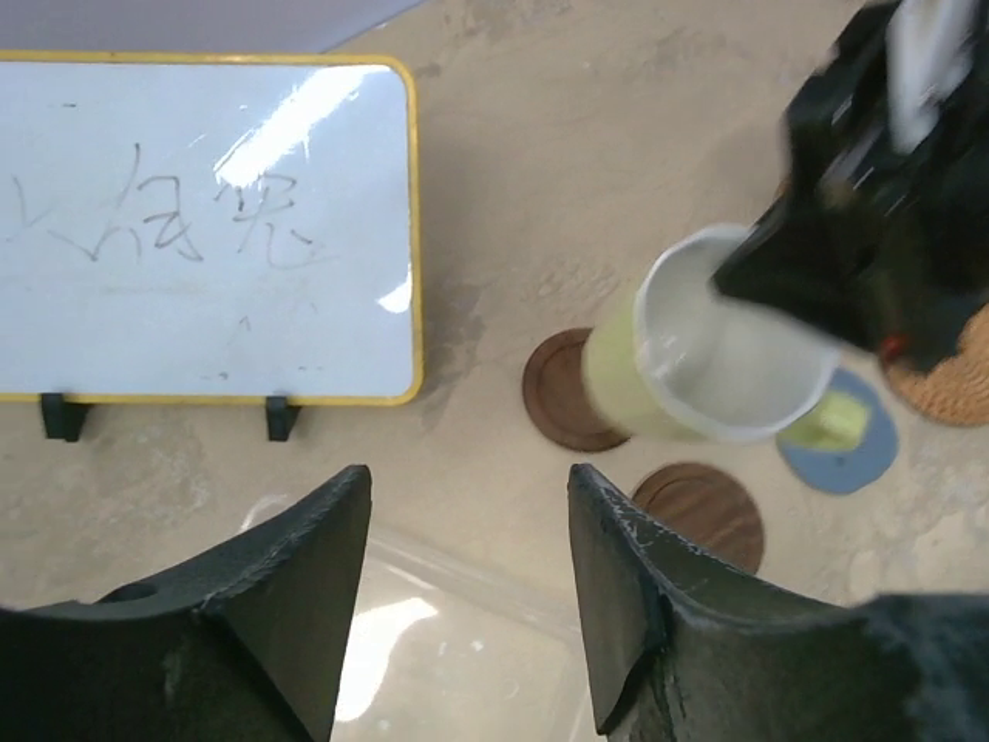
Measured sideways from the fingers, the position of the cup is 10.5 centimetres right.
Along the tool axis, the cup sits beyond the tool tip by 8.2 centimetres.
